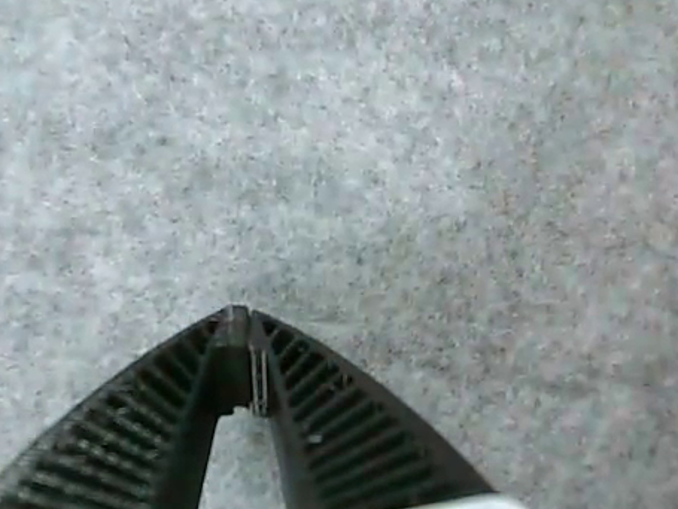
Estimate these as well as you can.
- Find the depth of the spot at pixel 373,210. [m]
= 0.145
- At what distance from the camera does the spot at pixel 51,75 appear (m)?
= 0.138
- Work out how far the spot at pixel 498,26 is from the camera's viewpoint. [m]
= 0.151
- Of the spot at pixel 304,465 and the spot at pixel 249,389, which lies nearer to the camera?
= spot at pixel 304,465
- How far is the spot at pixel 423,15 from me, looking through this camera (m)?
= 0.149
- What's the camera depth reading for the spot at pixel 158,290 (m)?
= 0.138
